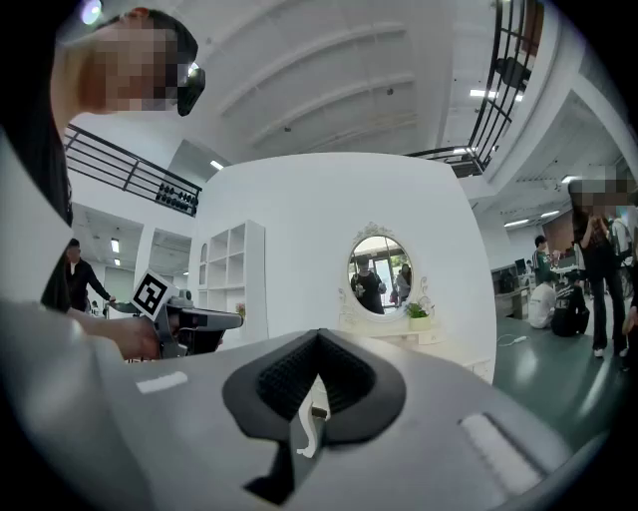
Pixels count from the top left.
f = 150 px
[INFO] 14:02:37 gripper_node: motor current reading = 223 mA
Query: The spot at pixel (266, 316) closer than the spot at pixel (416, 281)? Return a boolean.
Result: false
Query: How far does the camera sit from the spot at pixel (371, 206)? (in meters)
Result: 1.13
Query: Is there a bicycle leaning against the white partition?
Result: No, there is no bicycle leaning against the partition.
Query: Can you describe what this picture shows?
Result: A fisheye view from a gripper shows a large indoor space with a white partition, a mirror, a shelf, a potted plant and several people around.
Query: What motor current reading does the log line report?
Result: The log line reports a motor current of 223 mA.
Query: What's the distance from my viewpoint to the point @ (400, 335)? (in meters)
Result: 0.79
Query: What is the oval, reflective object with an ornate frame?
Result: It is a mirror.
